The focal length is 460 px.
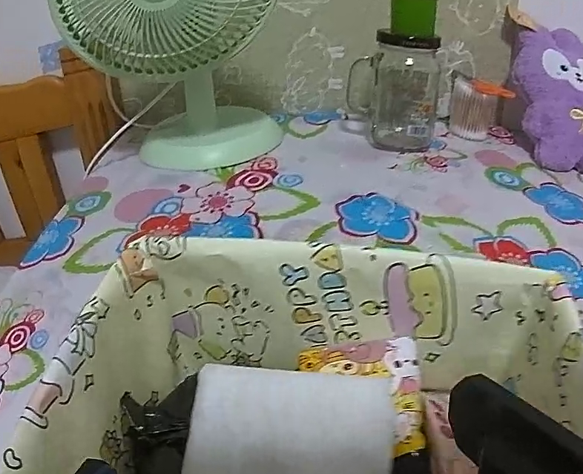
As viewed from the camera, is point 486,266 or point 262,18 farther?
point 262,18

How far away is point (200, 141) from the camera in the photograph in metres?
0.506

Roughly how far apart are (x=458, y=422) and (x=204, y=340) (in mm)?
153

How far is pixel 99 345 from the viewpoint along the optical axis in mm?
161

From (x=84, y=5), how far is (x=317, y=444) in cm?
41.3

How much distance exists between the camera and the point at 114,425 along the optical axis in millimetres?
162

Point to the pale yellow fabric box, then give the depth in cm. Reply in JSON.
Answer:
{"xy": [374, 290], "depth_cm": 19.1}

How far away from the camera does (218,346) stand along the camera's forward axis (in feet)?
0.722

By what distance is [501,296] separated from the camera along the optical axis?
0.596 feet

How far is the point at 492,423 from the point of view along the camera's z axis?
0.079m

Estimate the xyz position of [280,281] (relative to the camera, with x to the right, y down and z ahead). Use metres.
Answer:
(-0.005, 0.019, 0.194)

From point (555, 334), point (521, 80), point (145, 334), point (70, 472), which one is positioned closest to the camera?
point (70, 472)

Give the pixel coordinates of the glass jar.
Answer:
(402, 89)

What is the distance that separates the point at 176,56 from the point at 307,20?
0.248 metres

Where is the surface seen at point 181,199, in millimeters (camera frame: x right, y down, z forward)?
(-107, -39, 439)

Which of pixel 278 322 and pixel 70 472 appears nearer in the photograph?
pixel 70 472

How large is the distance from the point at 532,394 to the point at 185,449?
143 mm

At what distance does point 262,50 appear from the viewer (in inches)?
23.58

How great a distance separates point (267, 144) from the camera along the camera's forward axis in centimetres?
52.5
